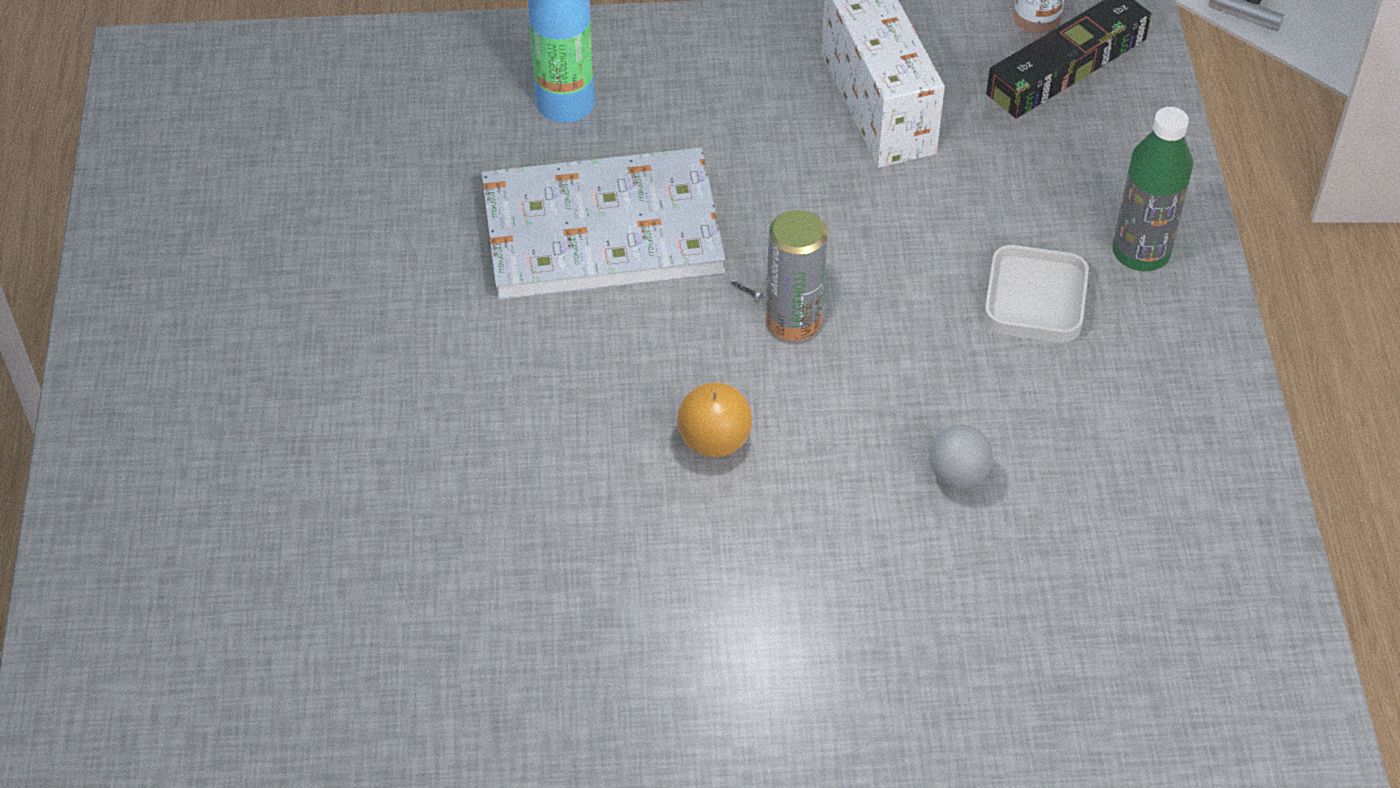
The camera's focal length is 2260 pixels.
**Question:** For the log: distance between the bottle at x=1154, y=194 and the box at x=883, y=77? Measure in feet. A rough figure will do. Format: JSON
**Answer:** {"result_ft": 1}

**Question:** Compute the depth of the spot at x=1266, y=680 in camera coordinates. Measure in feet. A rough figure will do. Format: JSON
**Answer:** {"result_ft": 6}

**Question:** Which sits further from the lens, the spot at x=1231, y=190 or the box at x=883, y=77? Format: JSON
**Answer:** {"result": "spot at x=1231, y=190"}

